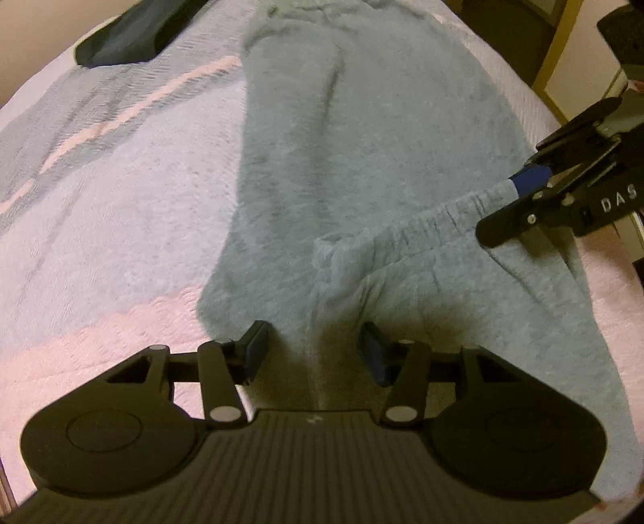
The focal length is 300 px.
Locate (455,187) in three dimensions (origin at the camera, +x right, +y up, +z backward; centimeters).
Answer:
(8.9, 5.4, -18.1)

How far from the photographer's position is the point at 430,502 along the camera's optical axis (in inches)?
1.45

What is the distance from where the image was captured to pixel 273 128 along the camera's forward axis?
8.62 inches

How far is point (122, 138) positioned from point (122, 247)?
0.15 meters

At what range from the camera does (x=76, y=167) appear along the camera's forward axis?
0.28 m

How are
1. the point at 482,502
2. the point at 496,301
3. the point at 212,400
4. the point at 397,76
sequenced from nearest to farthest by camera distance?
the point at 482,502 < the point at 212,400 < the point at 496,301 < the point at 397,76

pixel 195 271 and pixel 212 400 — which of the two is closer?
pixel 212 400

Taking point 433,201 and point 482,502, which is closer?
point 482,502

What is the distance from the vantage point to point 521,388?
62 mm

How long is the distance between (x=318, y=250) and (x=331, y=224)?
0.063 feet

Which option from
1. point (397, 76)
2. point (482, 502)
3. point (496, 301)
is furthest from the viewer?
point (397, 76)

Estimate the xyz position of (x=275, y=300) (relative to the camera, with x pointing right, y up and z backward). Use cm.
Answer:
(-2.8, -2.0, -17.9)

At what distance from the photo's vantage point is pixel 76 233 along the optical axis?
24.6 centimetres

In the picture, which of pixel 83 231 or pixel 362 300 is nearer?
pixel 362 300

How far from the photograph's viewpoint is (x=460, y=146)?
0.19m

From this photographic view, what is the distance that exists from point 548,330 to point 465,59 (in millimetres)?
265

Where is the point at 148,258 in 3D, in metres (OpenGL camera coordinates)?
(-0.143, 0.007, -0.219)

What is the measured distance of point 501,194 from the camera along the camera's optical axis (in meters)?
0.17

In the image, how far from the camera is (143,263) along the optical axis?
0.22m

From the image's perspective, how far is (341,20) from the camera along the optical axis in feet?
0.85

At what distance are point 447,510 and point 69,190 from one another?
0.43 meters

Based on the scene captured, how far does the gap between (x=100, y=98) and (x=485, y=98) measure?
502 mm

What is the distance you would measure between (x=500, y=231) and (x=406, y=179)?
71 millimetres
